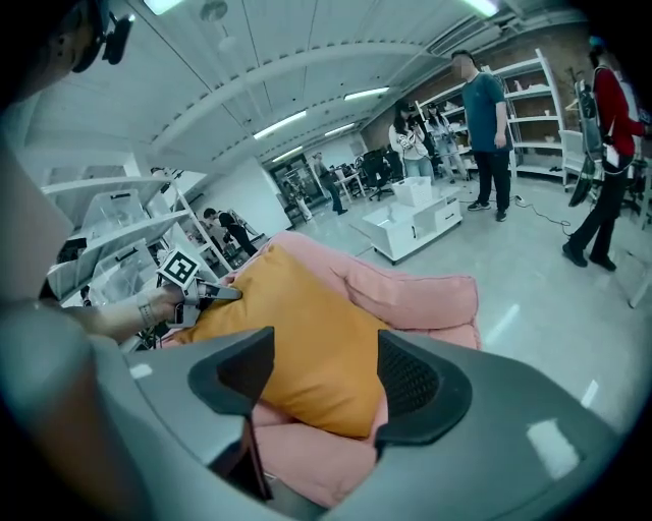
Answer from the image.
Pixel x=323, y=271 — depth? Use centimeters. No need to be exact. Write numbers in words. Fifty-four centimetres
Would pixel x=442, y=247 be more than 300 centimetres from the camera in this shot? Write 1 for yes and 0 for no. 0
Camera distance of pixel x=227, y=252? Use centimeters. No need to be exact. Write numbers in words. Four hundred thirty-six centimetres
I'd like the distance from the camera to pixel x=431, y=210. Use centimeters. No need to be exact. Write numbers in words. One hundred twenty-seven centimetres
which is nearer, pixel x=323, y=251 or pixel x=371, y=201 Pixel x=323, y=251
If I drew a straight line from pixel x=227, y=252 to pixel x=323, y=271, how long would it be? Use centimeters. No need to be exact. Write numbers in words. Four hundred ninety-two centimetres
